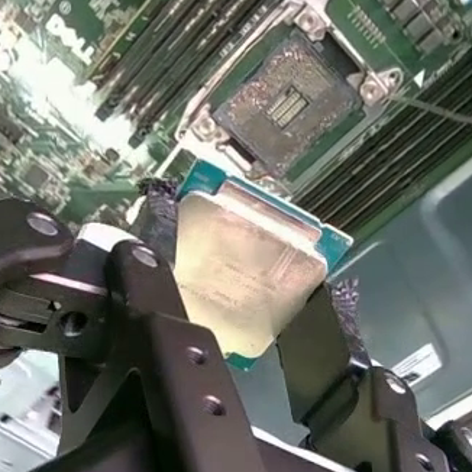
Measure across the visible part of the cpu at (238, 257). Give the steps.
Physical span ≈ 4.2 cm
Opposite edges: (177, 208), (300, 307)
Apparent span = √((300 - 177)² + (307 - 208)²) = 158 px
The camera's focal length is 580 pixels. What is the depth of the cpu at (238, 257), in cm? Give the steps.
Depth = focal length × physical span / apparent span = 580 × 4.2 / 158 = 15.4 cm
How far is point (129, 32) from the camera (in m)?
0.274
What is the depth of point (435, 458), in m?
0.097
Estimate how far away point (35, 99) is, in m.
0.296
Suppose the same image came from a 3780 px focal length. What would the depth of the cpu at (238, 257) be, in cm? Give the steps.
Depth = focal length × physical span / apparent span = 3780 × 4.2 / 158 = 100.5 cm
